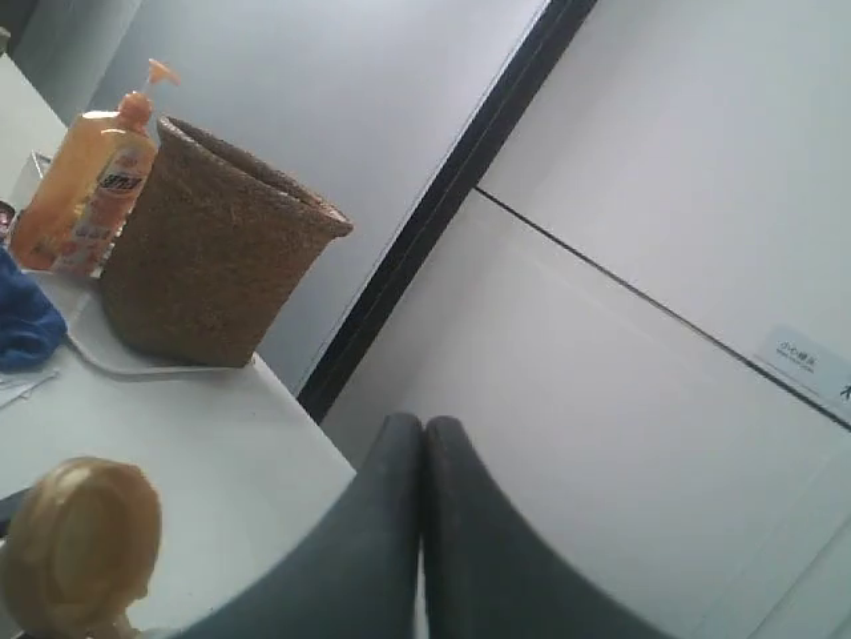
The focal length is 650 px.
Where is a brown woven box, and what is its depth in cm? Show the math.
Pixel: (222, 233)
Opposite edges: (129, 219), (286, 298)
Span in pixels = √((286 - 129)² + (298 - 219)²) = 176 px
True span ≈ 20.4 cm
Distance = focal length × true span / span in pixels = 650 × 20.4 / 176 = 75.3 cm
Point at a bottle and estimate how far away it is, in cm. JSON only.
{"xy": [63, 233], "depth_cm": 79.5}
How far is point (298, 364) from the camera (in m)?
1.36
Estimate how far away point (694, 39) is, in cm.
116.0
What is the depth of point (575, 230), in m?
1.22
